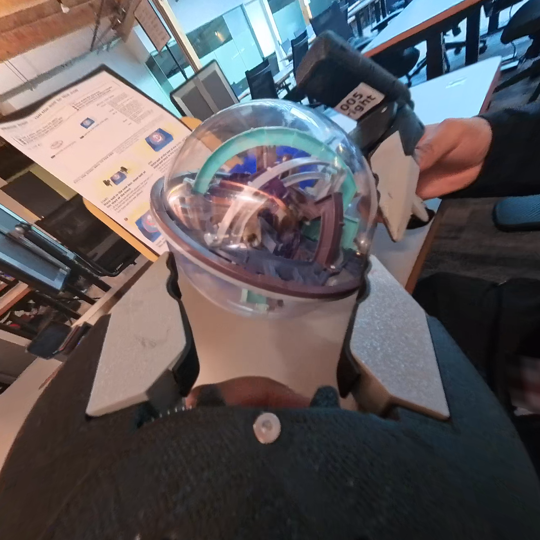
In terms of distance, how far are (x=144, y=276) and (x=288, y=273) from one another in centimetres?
6.6

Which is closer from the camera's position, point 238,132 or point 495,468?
point 495,468

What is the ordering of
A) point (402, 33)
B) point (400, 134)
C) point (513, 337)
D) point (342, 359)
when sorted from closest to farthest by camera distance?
point (342, 359), point (400, 134), point (513, 337), point (402, 33)

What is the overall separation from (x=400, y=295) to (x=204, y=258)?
84mm

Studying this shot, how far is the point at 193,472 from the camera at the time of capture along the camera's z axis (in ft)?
0.143

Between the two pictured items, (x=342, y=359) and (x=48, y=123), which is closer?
(x=342, y=359)

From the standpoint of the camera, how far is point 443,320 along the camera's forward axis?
35.3 cm

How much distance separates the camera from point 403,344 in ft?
0.240

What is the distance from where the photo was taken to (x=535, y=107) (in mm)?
202

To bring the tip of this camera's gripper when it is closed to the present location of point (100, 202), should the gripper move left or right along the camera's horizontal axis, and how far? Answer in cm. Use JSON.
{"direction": "left", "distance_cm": 34.8}

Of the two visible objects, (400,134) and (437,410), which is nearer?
(437,410)

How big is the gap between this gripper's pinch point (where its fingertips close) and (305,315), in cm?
15.4

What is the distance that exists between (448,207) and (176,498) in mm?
1582

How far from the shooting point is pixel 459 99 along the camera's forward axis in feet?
1.433

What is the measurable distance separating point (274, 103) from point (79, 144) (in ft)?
1.897

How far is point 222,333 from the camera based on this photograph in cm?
33.3

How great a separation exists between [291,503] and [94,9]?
787.5cm

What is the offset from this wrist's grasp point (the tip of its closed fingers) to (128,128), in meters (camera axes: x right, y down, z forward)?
(-0.326, -0.310, 0.370)

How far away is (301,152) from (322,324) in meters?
0.195

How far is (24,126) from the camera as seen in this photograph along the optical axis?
19.03 inches

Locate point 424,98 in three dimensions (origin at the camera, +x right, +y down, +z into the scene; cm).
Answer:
(34.8, -38.6, 51.1)

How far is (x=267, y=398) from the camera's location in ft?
0.652

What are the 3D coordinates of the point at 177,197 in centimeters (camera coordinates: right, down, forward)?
(-4.6, -3.6, 11.3)

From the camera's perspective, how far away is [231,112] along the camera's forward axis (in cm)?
12.5

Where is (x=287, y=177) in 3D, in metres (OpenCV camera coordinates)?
(0.009, -0.046, 0.113)

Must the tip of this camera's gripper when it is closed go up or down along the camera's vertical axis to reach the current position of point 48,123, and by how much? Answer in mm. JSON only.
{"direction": "up", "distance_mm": 305}

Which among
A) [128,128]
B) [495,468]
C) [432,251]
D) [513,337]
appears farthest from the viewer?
[432,251]
